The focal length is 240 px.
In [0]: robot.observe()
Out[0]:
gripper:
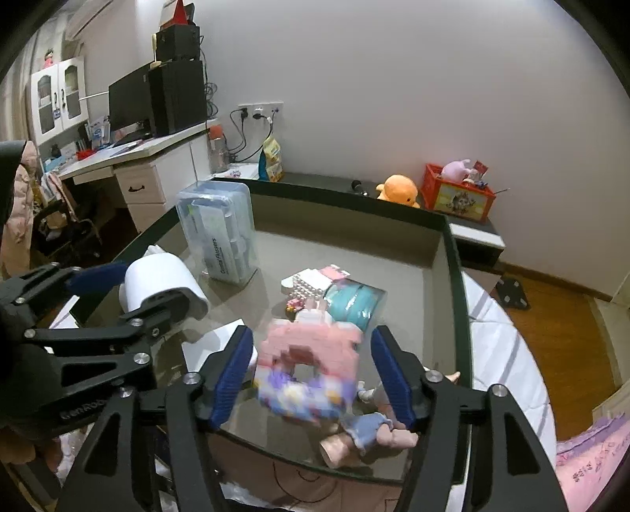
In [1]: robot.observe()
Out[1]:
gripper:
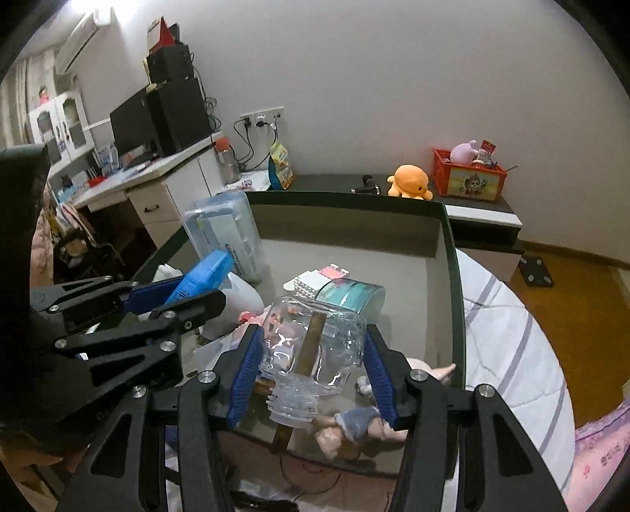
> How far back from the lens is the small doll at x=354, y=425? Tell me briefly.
Depth: 103 mm.
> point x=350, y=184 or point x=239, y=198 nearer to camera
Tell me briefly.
Closer: point x=239, y=198
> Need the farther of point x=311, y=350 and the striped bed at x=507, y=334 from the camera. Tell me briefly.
It's the striped bed at x=507, y=334.
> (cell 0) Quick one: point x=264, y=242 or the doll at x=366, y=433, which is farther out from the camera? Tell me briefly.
Point x=264, y=242 is farther.
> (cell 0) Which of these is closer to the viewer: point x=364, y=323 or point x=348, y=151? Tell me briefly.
The nearer one is point x=364, y=323.
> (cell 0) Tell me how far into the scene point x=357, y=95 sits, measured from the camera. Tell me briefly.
That's 900 mm.
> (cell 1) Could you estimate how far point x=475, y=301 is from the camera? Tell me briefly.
Looks like 188 mm.
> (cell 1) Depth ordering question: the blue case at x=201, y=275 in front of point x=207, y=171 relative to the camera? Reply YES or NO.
YES
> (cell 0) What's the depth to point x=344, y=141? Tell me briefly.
Looks like 1069 mm.
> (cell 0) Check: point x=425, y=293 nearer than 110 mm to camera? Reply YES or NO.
NO
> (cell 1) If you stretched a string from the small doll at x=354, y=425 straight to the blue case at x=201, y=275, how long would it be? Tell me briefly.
They're about 129 mm apart.
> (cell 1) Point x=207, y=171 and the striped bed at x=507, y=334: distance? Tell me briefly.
Somewhere around 1278 mm.
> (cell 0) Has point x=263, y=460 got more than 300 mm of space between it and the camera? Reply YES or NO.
NO
